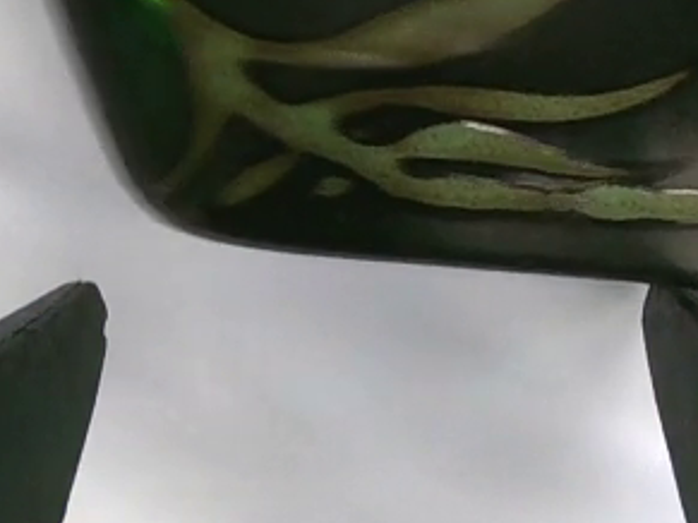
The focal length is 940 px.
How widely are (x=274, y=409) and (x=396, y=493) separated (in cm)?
3.1

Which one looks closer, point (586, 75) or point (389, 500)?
point (586, 75)

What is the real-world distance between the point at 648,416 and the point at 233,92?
94 millimetres

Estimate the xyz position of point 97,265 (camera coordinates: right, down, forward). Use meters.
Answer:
(-0.049, 0.000, 0.185)

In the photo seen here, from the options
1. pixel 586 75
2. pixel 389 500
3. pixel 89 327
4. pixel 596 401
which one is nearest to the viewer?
pixel 586 75

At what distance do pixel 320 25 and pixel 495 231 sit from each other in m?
0.04

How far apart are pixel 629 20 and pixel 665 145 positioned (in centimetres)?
1.8

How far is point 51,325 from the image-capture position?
0.426 feet

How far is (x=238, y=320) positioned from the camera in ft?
0.60

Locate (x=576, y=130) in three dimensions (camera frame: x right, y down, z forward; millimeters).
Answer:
(32, -18, 129)

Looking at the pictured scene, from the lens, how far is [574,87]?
0.13 metres

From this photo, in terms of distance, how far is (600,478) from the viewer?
0.18 meters

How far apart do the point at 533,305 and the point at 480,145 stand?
0.04 meters

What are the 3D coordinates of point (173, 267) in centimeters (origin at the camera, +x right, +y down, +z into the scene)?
(-3.3, 0.1, 18.0)

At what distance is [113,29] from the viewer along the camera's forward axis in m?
0.15

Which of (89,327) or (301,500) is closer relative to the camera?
(89,327)

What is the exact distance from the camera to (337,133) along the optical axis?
0.14 meters

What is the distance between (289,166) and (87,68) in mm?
41

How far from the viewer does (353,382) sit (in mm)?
183

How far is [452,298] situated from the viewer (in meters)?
0.17

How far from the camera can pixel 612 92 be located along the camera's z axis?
12.5cm

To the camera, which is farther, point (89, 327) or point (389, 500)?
point (389, 500)

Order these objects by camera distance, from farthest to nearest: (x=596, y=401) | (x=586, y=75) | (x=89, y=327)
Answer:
(x=596, y=401)
(x=89, y=327)
(x=586, y=75)
